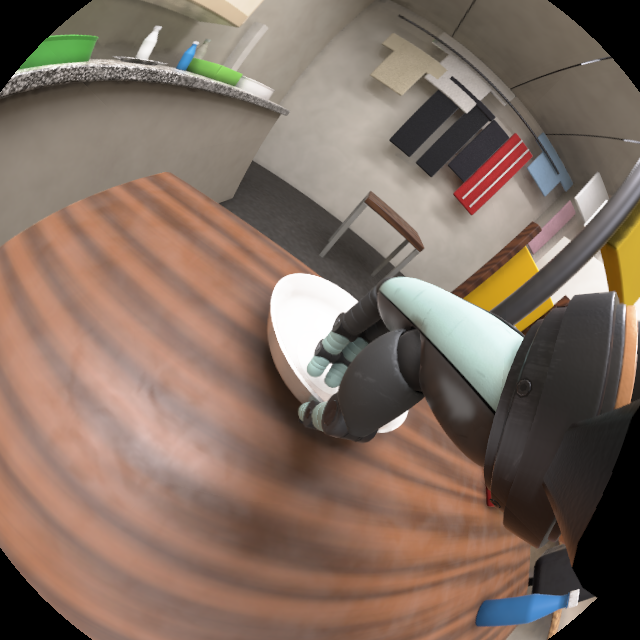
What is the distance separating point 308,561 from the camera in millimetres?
116

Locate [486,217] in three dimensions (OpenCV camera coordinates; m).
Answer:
(2.157, -1.328, 2.335)

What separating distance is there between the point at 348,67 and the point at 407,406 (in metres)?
3.351

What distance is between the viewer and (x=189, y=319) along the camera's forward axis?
189mm

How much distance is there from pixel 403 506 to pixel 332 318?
243 millimetres

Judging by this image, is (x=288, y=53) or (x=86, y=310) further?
(x=288, y=53)

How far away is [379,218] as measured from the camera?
2774 mm

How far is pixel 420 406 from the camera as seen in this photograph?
1.048 feet

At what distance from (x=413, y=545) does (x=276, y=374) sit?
0.254 meters

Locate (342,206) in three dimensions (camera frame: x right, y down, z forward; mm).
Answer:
(289, -1456, 2790)

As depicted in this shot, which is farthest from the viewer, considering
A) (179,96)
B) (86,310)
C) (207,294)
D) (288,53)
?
(288,53)

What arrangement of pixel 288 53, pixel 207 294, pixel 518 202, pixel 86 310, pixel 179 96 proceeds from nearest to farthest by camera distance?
pixel 86 310
pixel 207 294
pixel 179 96
pixel 288 53
pixel 518 202

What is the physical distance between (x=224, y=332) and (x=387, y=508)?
0.798ft

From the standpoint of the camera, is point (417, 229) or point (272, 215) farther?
point (417, 229)

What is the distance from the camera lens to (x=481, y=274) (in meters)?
0.665

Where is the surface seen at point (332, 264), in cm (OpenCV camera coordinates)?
(10.9, -48.4, 202.4)

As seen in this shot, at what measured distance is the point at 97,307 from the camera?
0.135m

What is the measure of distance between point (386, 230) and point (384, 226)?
0.198 ft

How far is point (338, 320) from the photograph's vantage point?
0.523 ft

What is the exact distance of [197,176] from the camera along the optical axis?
1.057 m

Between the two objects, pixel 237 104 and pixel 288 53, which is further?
pixel 288 53

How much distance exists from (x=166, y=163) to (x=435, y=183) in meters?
2.775

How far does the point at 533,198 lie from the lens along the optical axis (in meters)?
1.917
